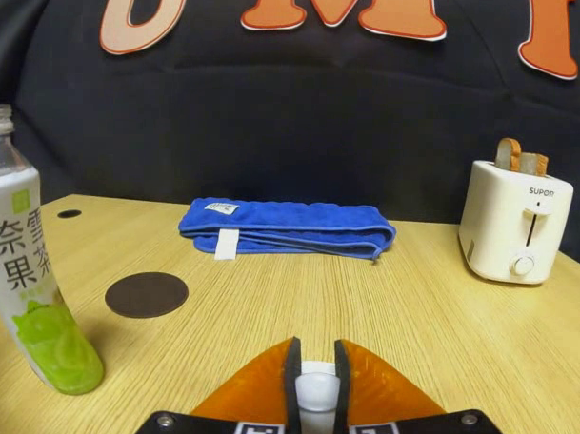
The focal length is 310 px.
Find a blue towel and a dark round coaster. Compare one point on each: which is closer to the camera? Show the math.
Blue towel: pixel (284, 227), depth ≈ 50.0 cm
Dark round coaster: pixel (148, 294), depth ≈ 30.2 cm
Compare the depths: 30.2 < 50.0
Closer: dark round coaster
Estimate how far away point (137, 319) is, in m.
0.26
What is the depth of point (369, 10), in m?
0.46
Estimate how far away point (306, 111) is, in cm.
56.5
